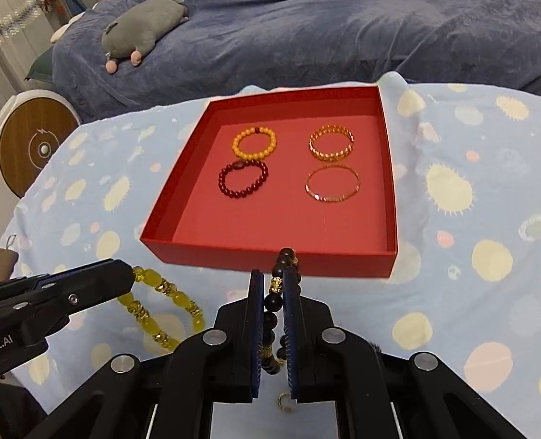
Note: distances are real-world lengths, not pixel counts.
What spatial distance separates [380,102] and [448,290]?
224mm

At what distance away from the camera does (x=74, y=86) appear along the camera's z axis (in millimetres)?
997

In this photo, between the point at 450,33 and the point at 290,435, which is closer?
the point at 290,435

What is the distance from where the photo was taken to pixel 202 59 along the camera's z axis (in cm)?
85.7

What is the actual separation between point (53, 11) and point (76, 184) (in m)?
1.493

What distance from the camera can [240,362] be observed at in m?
0.073

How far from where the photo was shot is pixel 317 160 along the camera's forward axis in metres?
0.350

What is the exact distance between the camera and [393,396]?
2.56 inches

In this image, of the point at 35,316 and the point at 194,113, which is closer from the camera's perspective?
the point at 35,316

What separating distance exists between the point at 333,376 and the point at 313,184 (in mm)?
273

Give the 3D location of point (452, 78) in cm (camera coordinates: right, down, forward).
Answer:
(54.1, -41.4, 69.2)

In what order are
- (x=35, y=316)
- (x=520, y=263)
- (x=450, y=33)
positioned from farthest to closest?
(x=450, y=33) → (x=520, y=263) → (x=35, y=316)

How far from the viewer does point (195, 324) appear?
25.8 cm

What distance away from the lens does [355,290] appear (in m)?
0.249

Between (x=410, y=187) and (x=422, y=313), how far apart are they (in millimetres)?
133

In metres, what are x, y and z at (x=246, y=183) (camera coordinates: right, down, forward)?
(-0.029, -0.043, 0.356)

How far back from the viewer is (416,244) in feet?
0.828
